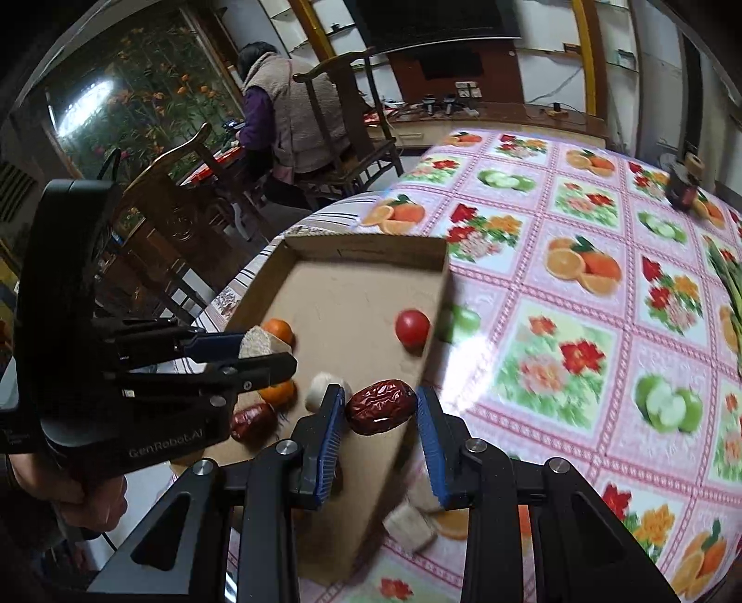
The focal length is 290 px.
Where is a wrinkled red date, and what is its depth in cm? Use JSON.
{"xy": [385, 405], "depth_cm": 11.5}
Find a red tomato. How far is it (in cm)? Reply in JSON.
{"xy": [413, 325], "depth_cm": 23.1}
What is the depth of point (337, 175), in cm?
115.1
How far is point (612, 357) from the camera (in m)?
0.180
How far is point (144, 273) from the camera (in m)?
0.586
